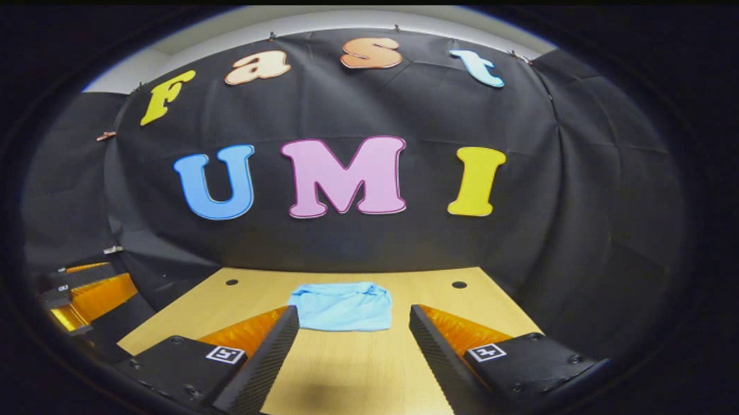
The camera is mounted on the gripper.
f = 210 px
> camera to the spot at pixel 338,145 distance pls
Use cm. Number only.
58.0
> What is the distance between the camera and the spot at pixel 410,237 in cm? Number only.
72.7
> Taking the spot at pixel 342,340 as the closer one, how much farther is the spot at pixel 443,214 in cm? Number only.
24.4
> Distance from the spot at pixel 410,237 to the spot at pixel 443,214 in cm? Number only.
15.0
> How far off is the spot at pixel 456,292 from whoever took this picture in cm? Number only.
66.1
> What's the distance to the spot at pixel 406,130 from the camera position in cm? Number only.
56.9
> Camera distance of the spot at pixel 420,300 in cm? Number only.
63.4
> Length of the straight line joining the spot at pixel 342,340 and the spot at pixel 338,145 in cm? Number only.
61.0
